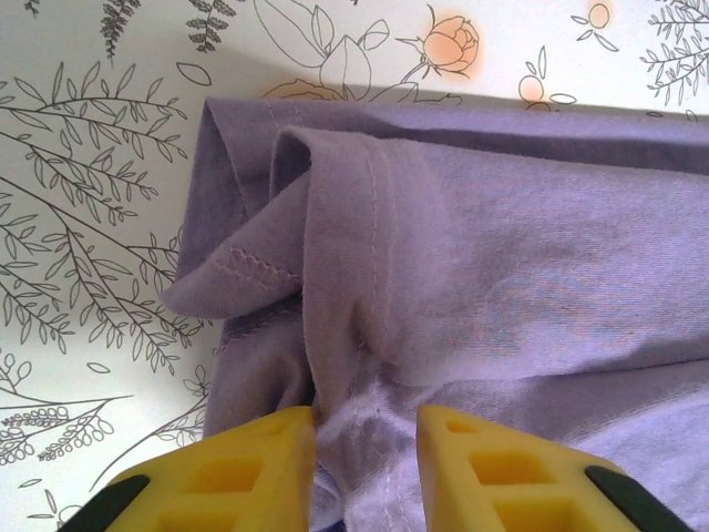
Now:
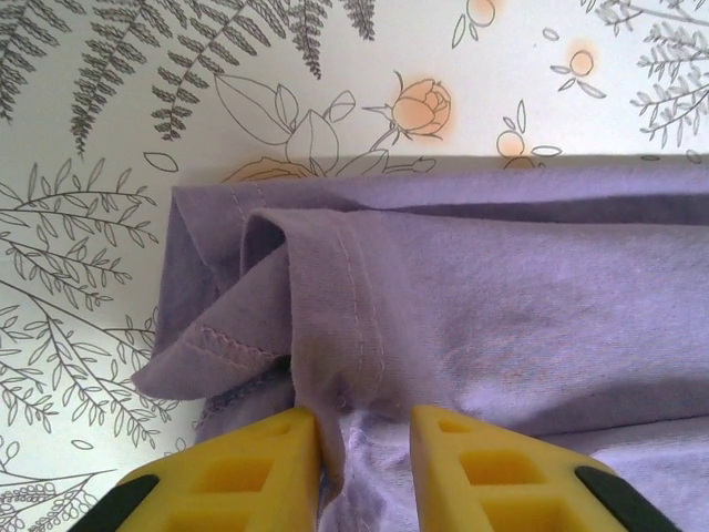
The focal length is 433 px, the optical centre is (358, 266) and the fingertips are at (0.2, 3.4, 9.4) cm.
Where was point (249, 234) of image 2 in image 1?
[279, 154]
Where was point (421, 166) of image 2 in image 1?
[448, 102]
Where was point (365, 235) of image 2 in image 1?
[398, 162]
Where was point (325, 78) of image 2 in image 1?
[361, 4]
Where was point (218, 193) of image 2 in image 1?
[254, 106]
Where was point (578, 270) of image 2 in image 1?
[610, 210]
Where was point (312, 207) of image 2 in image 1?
[345, 130]
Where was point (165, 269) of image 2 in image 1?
[192, 187]
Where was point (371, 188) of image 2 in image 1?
[403, 115]
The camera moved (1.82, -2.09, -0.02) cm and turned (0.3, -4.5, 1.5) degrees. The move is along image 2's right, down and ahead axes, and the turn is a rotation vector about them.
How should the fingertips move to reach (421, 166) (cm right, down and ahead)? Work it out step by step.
Match in image 1: (448, 102)
Lens distortion: small
With the camera's turn undone = (448, 102) rotated by (-0.3, 4.5, -1.5) degrees = (480, 99)
Parallax in y = 99 - 166 = -67 px
Pixels from centre = 99 - 266 = -167 px
Depth = (focal length × move down - pixels from centre × move ahead) / parallax = (433 × (-2.09) - (-167) × (-0.02)) / (-67) = (-904.97 - 3.34) / (-67) = -908.31 / (-67) = 13.6 cm
Right of the camera = (x - centre x) × depth / focal length = (421 - 358) × 13.6 / 433 = 2.0 cm
Down from the camera = (y - centre y) × depth / focal length = (166 - 266) × 13.6 / 433 = -3.1 cm
Offset = (right, down, depth) - fingertips = (2.0, -3.1, 13.6) - (0.2, 3.4, 9.4) = (1.8, -6.5, 4.2) cm
Between the fingers? no
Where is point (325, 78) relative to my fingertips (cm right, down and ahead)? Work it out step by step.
Match in image 1: (361, 4)
Lens distortion: small
With the camera's turn undone = (361, 4) rotated by (-0.3, 4.5, -1.5) degrees = (388, 6)
Parallax in y = 6 - 78 = -72 px
Pixels from centre = 6 - 266 = -260 px
Depth = (focal length × move down - pixels from centre × move ahead) / parallax = (433 × (-2.09) - (-260) × (-0.02)) / (-72) = (-904.97 - 5.2) / (-72) = -910.17 / (-72) = 12.6 cm
Right of the camera = (x - centre x) × depth / focal length = (325 - 358) × 12.6 / 433 = -1.0 cm
Down from the camera = (y - centre y) × depth / focal length = (78 - 266) × 12.6 / 433 = -5.5 cm
Offset = (right, down, depth) - fingertips = (-1.0, -5.5, 12.6) - (0.2, 3.4, 9.4) = (-1.2, -8.9, 3.2) cm
Between the fingers? no
